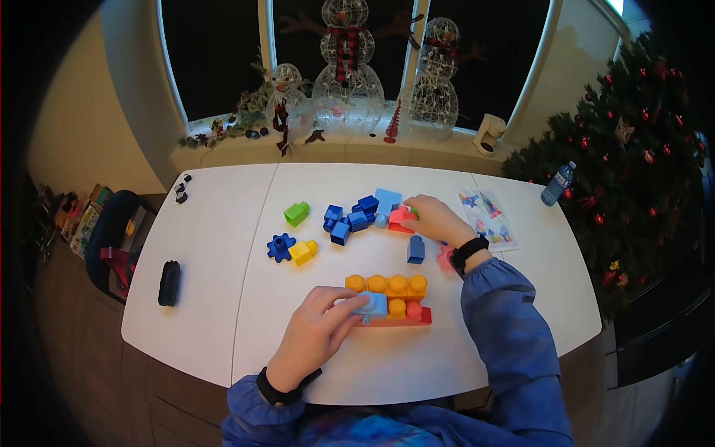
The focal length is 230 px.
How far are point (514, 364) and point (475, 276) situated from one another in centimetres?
14.5

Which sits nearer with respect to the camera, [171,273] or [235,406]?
[235,406]

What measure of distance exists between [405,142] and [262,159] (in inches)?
33.88

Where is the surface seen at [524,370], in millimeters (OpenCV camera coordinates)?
(198, 181, 199)

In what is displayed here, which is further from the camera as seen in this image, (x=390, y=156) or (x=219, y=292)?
(x=390, y=156)

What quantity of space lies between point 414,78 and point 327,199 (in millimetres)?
1083

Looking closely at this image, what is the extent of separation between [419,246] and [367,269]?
0.372 feet

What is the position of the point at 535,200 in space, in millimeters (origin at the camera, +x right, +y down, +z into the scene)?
(573, -96, 632)

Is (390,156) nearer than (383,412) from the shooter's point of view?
No

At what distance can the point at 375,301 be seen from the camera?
0.978 feet

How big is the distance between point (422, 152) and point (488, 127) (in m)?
0.486

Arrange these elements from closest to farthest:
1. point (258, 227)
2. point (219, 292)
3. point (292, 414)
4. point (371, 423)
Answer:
point (292, 414) < point (371, 423) < point (219, 292) < point (258, 227)

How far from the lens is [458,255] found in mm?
341

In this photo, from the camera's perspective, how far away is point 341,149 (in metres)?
1.275

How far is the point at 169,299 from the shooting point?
34.2 centimetres

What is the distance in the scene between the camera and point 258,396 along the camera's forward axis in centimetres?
22.8

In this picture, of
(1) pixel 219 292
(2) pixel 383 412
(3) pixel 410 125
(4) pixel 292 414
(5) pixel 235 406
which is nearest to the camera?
(5) pixel 235 406

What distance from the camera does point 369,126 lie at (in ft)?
4.194

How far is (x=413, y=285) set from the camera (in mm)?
331

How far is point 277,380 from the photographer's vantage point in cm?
23.1

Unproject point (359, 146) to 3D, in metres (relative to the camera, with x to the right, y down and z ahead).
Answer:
(-0.054, -0.482, 1.296)

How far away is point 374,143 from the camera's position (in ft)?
4.291

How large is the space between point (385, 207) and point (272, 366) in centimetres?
39.0
